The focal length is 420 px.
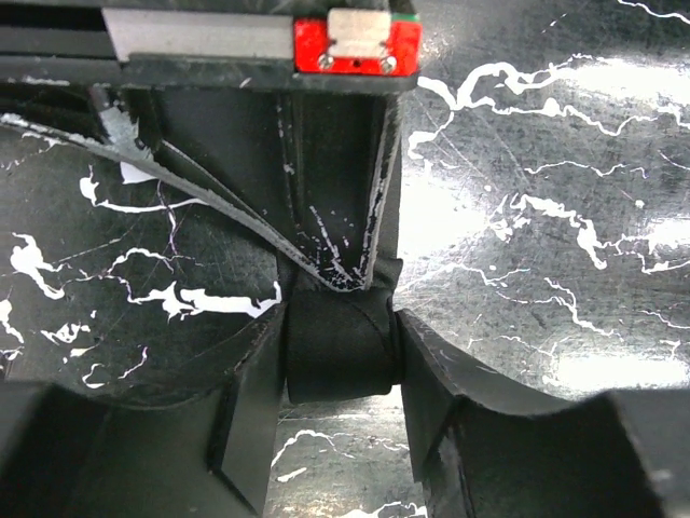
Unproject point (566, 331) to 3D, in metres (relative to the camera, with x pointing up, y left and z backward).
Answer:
(-0.030, -0.095, -0.179)

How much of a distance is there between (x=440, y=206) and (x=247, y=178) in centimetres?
8.1

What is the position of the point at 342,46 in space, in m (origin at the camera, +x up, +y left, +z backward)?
(0.033, 0.001, -0.064)

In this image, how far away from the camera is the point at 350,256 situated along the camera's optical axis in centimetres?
13.1

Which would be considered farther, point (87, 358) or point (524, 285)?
point (524, 285)

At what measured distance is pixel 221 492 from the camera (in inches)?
3.00

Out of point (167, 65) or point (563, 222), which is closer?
point (167, 65)

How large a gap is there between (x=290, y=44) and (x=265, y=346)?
0.07 meters

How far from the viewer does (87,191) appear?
136mm

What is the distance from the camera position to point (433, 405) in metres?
0.09

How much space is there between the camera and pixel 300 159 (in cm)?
10.5

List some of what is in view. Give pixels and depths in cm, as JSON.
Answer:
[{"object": "small black roll", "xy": [337, 340], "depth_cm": 13.2}]

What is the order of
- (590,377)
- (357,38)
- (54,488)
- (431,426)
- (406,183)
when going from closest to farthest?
(54,488) → (357,38) → (431,426) → (406,183) → (590,377)

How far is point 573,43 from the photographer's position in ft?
0.56

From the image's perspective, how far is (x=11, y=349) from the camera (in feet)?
0.44

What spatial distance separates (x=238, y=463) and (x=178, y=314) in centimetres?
7.2

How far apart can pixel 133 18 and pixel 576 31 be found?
0.17 meters

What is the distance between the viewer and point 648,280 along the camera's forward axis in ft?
0.61
